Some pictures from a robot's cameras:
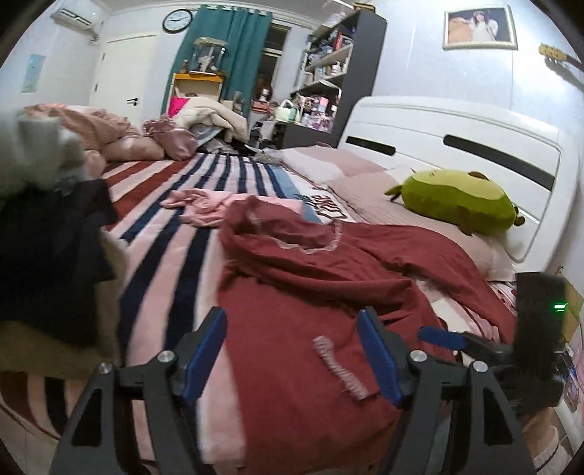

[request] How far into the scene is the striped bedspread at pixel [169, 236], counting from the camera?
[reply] 14.8 in or so.
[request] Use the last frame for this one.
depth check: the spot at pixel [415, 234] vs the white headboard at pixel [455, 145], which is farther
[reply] The white headboard at pixel [455, 145] lies farther out.
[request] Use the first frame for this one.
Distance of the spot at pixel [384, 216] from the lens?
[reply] Looks like 22.9 in.
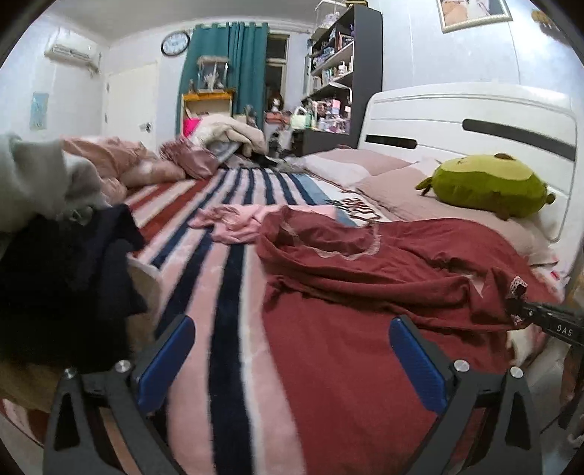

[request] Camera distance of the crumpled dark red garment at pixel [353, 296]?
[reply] The depth is 11.2 in.
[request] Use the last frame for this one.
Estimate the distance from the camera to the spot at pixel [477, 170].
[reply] About 17.0 in from the camera.
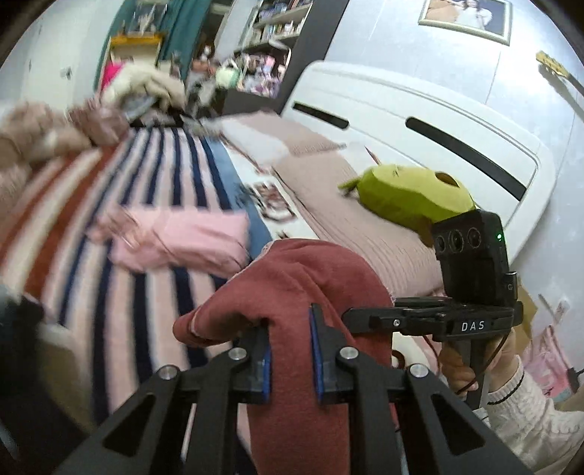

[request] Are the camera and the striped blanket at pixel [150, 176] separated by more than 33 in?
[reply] No
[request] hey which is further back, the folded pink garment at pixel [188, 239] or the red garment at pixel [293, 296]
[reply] The folded pink garment, I'd say.
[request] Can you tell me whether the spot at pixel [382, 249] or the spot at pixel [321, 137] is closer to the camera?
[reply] I'd say the spot at pixel [382, 249].
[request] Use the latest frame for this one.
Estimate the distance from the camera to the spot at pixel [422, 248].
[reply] Close to 19.0 in.
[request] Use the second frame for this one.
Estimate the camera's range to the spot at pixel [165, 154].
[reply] 36.8 in, roughly.
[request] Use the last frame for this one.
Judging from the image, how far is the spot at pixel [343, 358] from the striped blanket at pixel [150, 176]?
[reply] 28.2 in
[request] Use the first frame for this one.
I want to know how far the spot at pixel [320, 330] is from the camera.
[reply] Roughly 9.8 in from the viewpoint.
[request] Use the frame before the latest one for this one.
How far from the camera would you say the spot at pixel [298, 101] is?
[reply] Roughly 110.1 in from the viewpoint.
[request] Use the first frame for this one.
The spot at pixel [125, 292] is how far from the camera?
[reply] It's roughly 8.8 in from the lens.
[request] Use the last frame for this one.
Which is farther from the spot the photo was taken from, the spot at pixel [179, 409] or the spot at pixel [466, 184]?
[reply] Farther: the spot at pixel [466, 184]
